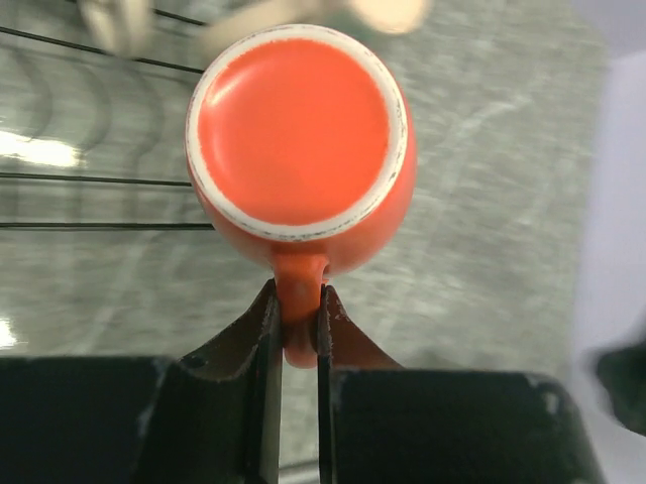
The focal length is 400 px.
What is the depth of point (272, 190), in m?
0.097
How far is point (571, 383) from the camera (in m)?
0.787
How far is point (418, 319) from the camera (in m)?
0.506
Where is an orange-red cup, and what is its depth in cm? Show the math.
Position in the image: (301, 138)
Endpoints: (221, 233), (412, 128)
Apparent size = sqrt((412 - 221)^2 + (233 - 128)^2) = 218 px
Real size ≈ 5.6 cm
Depth = focal length * real size / apparent size = 400 * 5.6 / 218 = 10.3 cm
